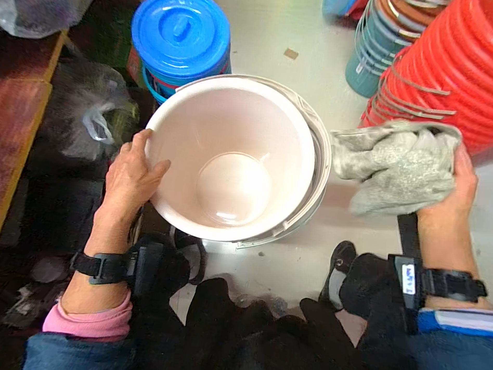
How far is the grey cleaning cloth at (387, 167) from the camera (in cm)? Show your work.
Opposite edges: (331, 142), (461, 142)
Real size: about 22.3 cm
Size in the image = 461 - 331 = 130 px
Focal length: about 210 px
Depth = focal length * real size / size in the image = 210 * 22.3 / 130 = 36.0 cm
